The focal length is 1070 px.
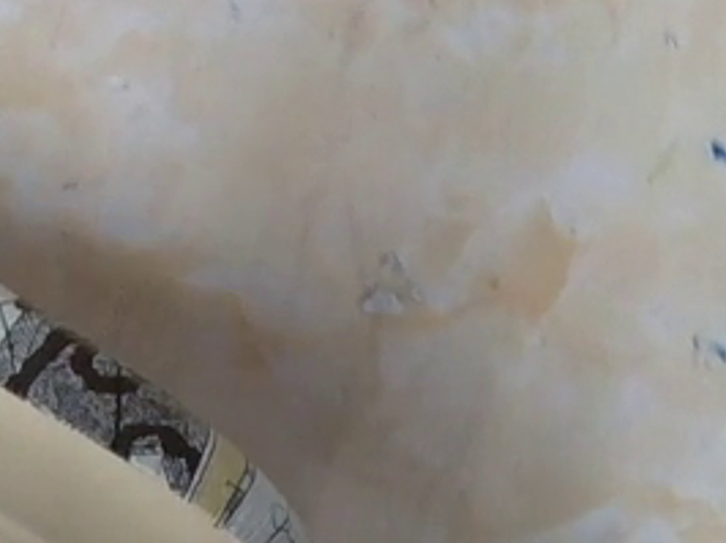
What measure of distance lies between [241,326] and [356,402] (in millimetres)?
26

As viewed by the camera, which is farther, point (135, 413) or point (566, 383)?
point (566, 383)

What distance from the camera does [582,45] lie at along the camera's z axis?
7.79 inches

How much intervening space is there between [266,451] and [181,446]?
2.83 inches

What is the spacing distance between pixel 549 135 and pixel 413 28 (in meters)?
0.033

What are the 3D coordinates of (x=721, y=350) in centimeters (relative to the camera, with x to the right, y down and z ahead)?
(6.1, 1.4, 18.2)

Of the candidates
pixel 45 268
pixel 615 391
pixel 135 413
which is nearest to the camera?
pixel 135 413

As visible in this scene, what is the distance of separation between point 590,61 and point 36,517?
127 millimetres

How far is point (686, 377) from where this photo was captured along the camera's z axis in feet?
0.598

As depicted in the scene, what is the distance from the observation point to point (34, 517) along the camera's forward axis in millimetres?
186

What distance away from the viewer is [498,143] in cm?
19.8

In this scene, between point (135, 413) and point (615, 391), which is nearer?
point (135, 413)

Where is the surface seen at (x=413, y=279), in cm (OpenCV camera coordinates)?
(0.9, 0.2, 19.6)

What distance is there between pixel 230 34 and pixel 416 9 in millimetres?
36

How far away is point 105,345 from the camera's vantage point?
20.7cm

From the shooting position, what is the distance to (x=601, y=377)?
0.185 metres

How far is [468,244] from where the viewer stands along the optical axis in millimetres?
195

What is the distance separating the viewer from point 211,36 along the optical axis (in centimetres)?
21.4

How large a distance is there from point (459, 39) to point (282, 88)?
0.112 feet

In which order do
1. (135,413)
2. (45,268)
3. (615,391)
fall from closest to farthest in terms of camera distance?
(135,413)
(615,391)
(45,268)

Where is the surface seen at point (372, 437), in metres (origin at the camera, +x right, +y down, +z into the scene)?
(0.002, 0.030, 0.192)

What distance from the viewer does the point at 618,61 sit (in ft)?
0.643
